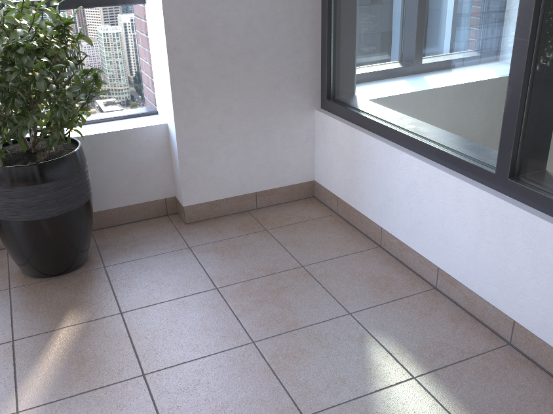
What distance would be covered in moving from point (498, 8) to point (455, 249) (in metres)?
0.86

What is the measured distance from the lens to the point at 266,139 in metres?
2.99

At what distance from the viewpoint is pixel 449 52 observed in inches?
83.7

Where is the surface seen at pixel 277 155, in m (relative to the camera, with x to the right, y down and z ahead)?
(0.00, -0.27, 3.05)

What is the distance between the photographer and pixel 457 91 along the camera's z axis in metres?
2.13

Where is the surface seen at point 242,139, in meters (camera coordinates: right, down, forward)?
(-0.17, -0.34, 2.93)

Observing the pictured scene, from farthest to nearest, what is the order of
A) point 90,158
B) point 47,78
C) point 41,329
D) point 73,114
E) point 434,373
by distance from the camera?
point 90,158 > point 73,114 > point 41,329 > point 47,78 > point 434,373

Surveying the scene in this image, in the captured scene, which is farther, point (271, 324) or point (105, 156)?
point (105, 156)

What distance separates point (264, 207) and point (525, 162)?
1.52m

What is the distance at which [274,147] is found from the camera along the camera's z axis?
119 inches

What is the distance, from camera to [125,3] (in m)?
2.77

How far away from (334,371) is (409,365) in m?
0.25

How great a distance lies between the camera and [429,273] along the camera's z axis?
7.87ft

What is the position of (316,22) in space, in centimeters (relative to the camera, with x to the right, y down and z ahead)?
(20, -91, 287)

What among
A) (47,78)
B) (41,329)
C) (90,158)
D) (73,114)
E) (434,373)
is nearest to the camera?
(434,373)

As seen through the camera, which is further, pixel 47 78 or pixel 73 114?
pixel 73 114

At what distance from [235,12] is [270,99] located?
1.50 feet

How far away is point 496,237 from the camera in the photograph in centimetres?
200

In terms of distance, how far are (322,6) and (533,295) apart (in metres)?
1.68

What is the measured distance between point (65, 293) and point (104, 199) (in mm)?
641

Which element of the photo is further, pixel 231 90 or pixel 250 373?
pixel 231 90

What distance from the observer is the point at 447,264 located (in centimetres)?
228

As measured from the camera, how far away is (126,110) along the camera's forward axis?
298 centimetres
